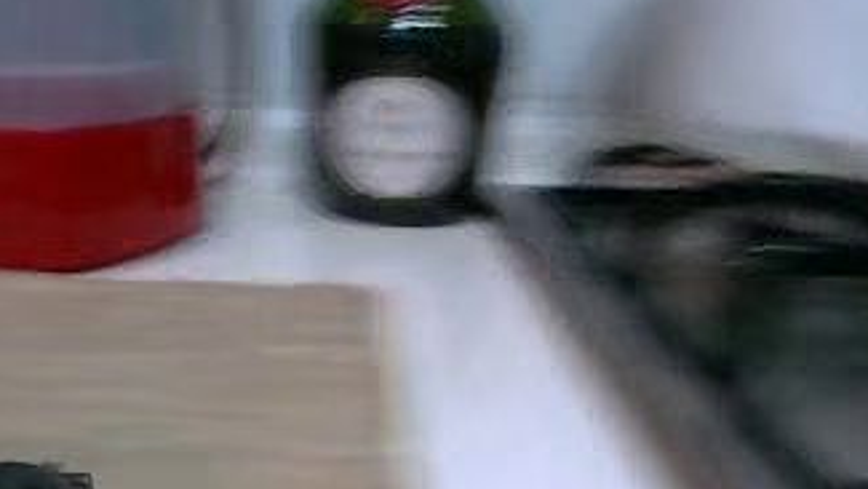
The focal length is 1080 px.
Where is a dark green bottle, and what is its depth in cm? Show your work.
Pixel: (407, 36)
Edge pixels: (310, 22), (492, 14)
Size in pixels = √((492 − 310)² + (22 − 14)²) = 182 px
Real size ≈ 8.3 cm
Distance = focal length × real size / size in pixels = 1080 × 8.3 / 182 = 49.3 cm
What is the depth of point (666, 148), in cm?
43.8
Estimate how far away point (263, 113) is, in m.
0.592
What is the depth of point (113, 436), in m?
0.250
